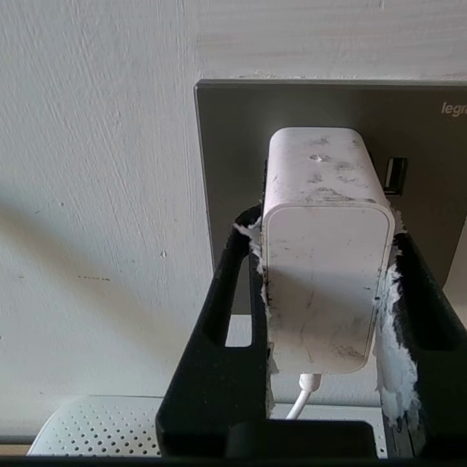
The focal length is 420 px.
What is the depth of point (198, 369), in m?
0.077
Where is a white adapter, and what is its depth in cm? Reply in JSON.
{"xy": [326, 218], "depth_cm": 9.6}
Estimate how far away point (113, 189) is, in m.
0.153
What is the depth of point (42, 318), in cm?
18.8
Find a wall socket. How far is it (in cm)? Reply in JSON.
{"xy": [424, 124], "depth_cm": 12.8}
